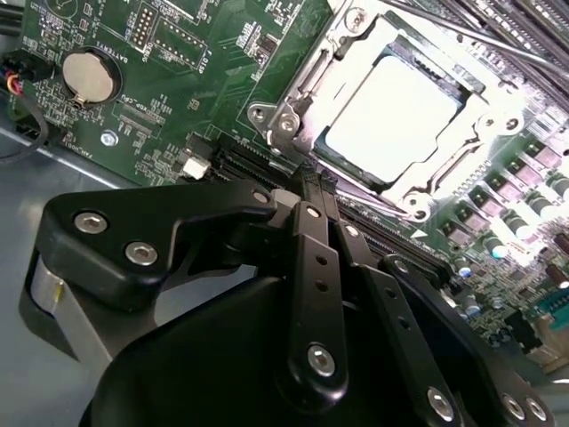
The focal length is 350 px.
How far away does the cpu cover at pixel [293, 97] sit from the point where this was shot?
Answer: I'd say 143 millimeters.
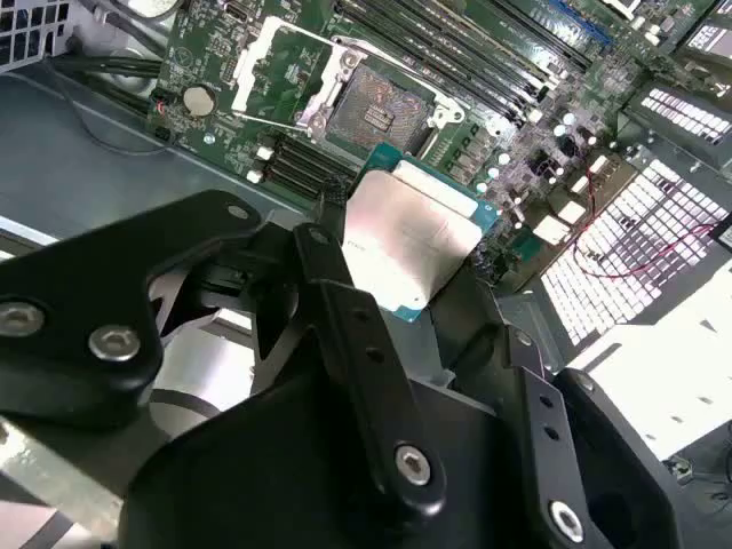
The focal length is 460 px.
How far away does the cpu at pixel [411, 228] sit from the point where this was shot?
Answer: I'd say 142 millimeters.
